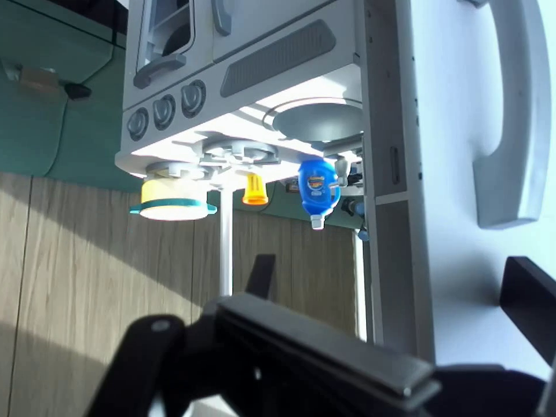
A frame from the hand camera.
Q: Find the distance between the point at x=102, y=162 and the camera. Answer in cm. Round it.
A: 227 centimeters
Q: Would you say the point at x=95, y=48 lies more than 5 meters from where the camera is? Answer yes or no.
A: no
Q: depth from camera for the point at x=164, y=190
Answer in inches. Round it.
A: 32 inches
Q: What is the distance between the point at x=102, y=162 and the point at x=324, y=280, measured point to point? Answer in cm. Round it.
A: 194 centimeters
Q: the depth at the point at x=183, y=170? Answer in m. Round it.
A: 0.81 meters
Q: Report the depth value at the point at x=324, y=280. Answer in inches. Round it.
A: 136 inches
